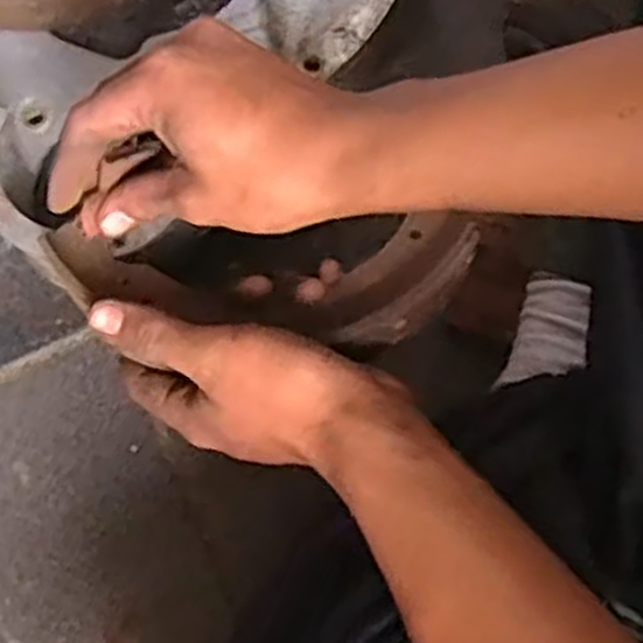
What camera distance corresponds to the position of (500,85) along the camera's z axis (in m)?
0.334

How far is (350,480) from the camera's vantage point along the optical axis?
14.39 inches

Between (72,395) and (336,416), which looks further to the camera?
(72,395)

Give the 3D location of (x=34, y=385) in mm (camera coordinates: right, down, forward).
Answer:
(-163, 36, 522)

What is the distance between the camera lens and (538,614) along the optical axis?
31.8cm

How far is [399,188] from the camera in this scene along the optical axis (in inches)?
13.82

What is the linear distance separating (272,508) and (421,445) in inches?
6.90

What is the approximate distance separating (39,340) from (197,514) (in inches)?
5.28

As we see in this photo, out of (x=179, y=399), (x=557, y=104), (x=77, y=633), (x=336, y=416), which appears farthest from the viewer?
(x=77, y=633)

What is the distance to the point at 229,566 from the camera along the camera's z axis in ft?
1.668

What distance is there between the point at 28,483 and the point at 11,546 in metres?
0.034

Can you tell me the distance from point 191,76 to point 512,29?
0.200 m

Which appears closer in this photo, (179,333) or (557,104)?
(557,104)

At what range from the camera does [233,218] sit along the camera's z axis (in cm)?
38.0

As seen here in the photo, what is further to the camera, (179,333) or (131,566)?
(131,566)

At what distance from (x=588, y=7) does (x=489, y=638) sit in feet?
1.014

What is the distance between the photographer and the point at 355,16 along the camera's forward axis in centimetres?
49.7

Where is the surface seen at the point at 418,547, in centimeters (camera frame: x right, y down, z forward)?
(3.6, 8.3, 34.3)

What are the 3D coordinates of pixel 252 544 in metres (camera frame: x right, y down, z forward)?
(-0.038, 0.123, 0.512)

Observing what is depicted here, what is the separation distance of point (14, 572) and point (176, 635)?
9.4cm

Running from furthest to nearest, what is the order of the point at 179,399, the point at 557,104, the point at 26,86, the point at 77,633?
the point at 26,86 → the point at 77,633 → the point at 179,399 → the point at 557,104

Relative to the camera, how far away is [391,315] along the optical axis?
0.427 metres

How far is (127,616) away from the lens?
0.501 m
